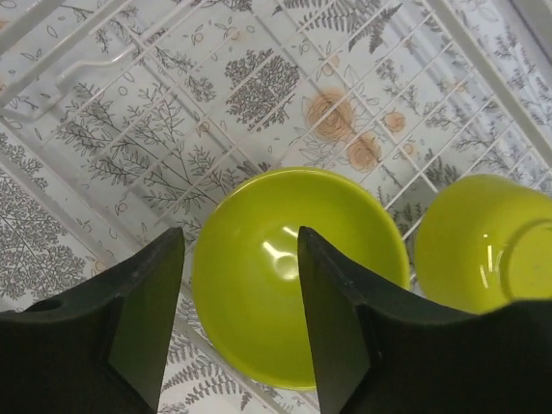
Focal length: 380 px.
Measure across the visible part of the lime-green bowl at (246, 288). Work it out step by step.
Actual size: about 10.9 cm
Edges: (217, 349), (364, 190)
Size in pixels = sqrt((364 - 217)^2 + (349 - 190)^2) = 217 px
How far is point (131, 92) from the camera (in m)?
0.268
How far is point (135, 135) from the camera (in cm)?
27.0
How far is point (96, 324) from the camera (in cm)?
6.2
